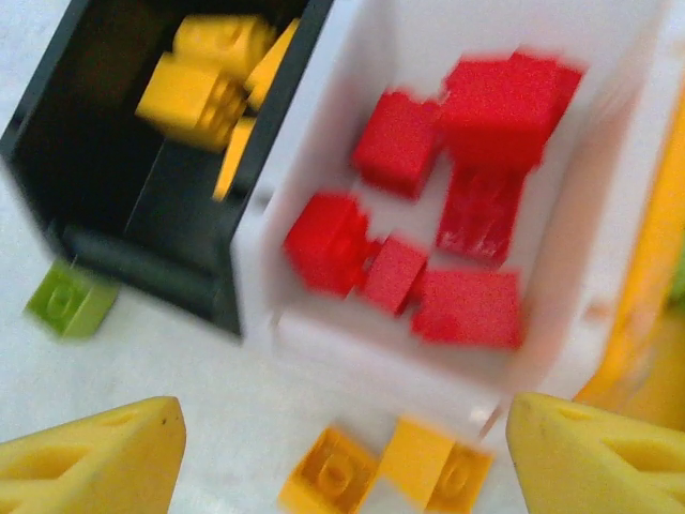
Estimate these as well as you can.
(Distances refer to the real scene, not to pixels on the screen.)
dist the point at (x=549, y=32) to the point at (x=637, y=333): 130mm.
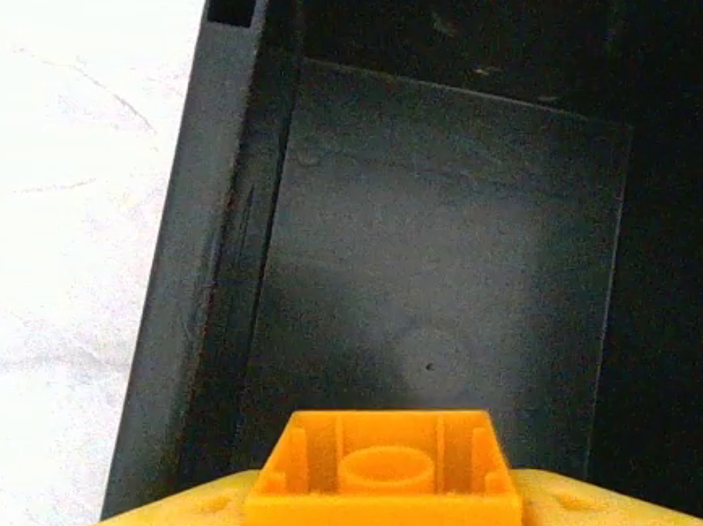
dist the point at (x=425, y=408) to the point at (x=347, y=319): 32mm.
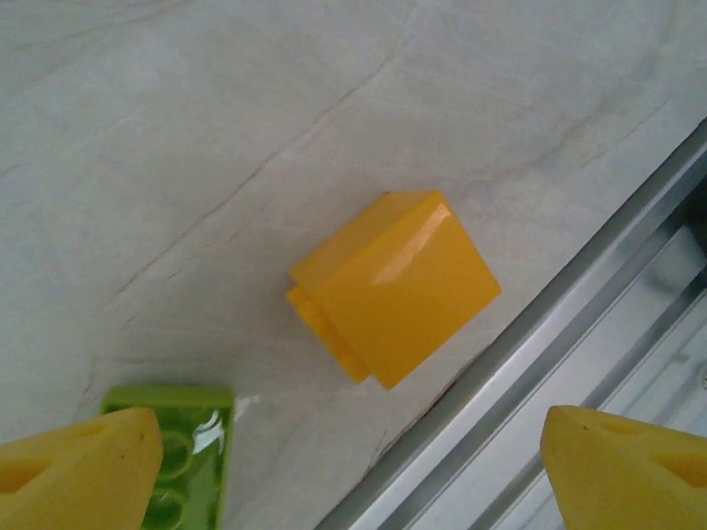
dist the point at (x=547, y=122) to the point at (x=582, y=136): 15mm.
